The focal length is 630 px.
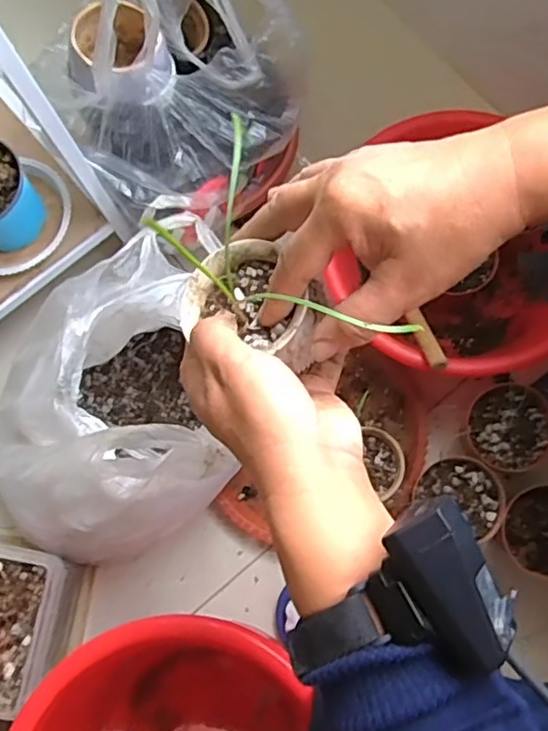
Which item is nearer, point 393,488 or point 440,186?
point 440,186

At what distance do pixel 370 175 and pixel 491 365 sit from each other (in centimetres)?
49.5

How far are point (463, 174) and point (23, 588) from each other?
0.649 m

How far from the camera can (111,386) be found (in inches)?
34.27

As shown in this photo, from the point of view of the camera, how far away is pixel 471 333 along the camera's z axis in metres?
0.872

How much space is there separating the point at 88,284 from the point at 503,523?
546mm

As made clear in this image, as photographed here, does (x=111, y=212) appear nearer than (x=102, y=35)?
No

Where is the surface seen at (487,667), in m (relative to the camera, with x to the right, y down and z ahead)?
(0.090, 0.127, 0.263)

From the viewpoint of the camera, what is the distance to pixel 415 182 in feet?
1.000

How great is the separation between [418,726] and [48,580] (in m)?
0.543

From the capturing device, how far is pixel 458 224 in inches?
11.85

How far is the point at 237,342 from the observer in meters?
0.349

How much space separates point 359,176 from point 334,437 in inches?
5.34

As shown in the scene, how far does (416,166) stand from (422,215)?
0.097 ft

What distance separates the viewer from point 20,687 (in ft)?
2.242

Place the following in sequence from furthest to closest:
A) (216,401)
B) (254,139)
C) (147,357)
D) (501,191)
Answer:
(147,357), (254,139), (216,401), (501,191)

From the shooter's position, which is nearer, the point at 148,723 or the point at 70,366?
the point at 70,366

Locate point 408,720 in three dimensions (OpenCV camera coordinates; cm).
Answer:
(5.8, 15.2, 26.9)

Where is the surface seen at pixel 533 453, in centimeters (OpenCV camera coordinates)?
(31.8, 10.8, 75.9)

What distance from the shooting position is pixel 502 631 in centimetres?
26.7

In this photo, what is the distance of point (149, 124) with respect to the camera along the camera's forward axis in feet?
2.330

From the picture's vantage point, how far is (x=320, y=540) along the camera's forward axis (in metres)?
0.303

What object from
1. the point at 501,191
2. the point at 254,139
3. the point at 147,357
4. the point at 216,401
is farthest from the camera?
the point at 147,357
